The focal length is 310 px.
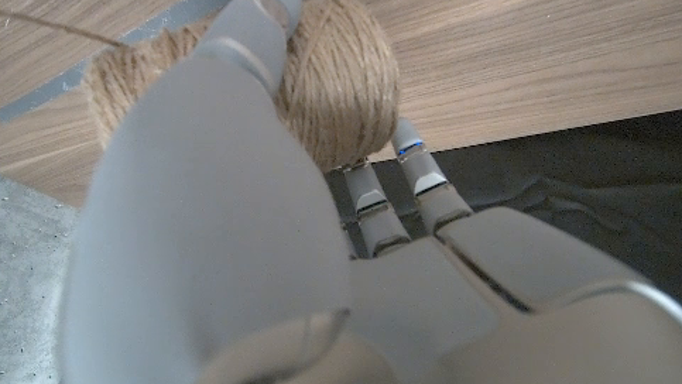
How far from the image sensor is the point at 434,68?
11.97 inches

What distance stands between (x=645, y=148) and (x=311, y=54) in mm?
372

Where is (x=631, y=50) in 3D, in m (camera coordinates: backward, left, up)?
(-0.290, -0.233, 0.107)

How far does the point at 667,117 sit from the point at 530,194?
140mm

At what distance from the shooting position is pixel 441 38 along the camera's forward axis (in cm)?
27.8

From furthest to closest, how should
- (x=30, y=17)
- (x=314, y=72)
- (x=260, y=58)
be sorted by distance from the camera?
(x=30, y=17), (x=314, y=72), (x=260, y=58)

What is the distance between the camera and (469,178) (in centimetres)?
38.1

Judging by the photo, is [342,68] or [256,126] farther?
[342,68]

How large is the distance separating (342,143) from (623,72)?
0.312 m

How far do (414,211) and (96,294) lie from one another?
36.3 cm

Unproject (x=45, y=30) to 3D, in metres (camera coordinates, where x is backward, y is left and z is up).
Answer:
(-0.265, 0.284, 0.143)

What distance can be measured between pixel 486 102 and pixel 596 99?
9.7 centimetres

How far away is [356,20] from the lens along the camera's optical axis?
121 mm

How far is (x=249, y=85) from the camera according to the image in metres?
0.066

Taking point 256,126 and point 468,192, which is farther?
point 468,192

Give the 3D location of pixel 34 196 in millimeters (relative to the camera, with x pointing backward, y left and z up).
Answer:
(-574, 638, -10)

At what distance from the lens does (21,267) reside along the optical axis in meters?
0.543

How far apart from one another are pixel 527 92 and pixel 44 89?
1.747 feet

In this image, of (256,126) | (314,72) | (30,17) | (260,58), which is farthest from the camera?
(30,17)

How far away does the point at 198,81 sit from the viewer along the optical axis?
0.060 meters

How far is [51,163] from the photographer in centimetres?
47.9

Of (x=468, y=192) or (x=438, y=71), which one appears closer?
(x=438, y=71)

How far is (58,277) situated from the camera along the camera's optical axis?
600 mm
